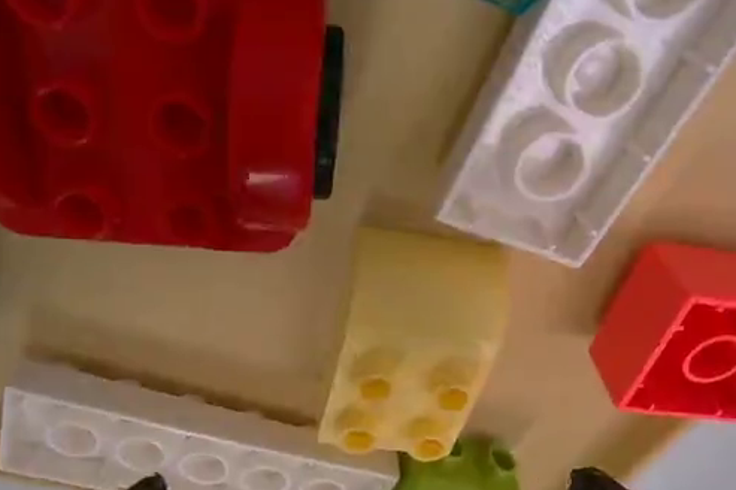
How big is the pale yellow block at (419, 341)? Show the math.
Actual size ≈ 5.0 cm
Edges: (397, 450), (440, 238)
Size in the image = √((440 − 397)² + (450 − 238)²) = 216 px
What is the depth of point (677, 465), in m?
0.183
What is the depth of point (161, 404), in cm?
14.2
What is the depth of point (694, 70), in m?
0.096
